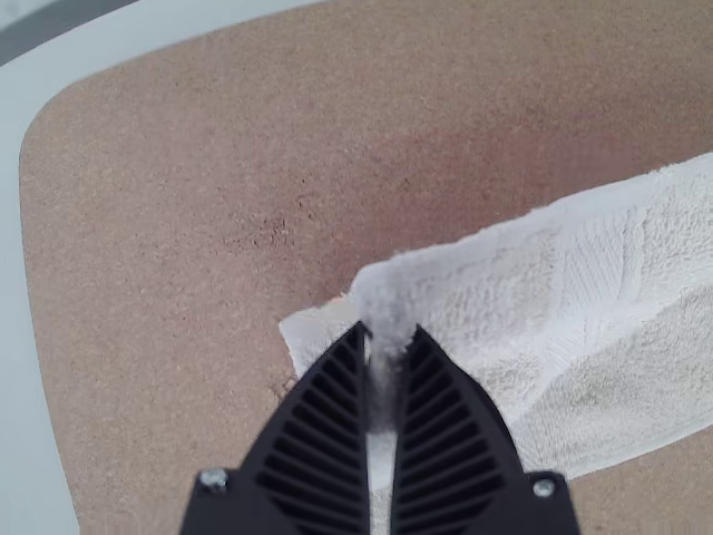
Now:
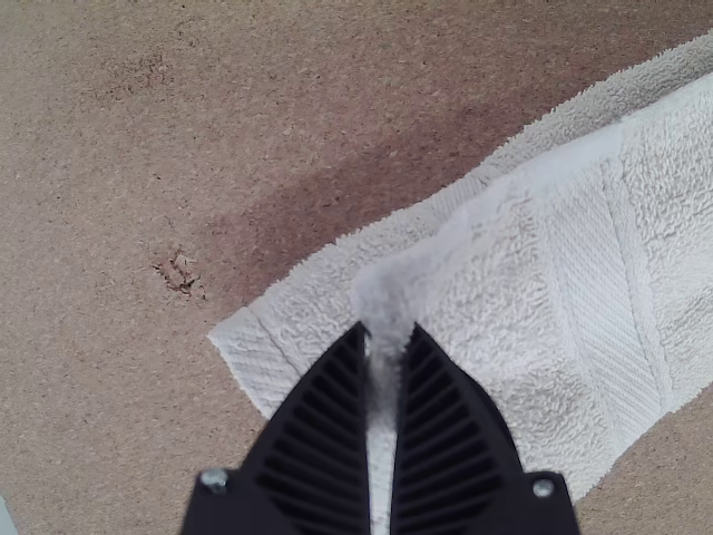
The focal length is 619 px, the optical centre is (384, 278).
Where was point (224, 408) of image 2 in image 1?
hidden
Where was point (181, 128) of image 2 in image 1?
[299, 285]
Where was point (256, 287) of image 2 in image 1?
hidden
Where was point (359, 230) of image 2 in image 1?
hidden
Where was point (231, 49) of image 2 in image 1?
[343, 227]
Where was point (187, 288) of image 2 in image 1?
hidden
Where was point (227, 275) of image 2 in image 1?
hidden
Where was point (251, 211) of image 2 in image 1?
hidden
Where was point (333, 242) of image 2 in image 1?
hidden
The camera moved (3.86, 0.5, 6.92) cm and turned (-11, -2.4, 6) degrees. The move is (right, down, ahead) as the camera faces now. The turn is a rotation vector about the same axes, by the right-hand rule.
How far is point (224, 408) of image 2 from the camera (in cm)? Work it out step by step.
Match in image 1: hidden, so can't triangulate
Depth by eye ≈ 18.2 cm
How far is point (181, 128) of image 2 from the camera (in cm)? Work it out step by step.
Match in image 1: (299, 285)
Lens distortion: too large to triangulate
Depth by eye ≈ 18.4 cm
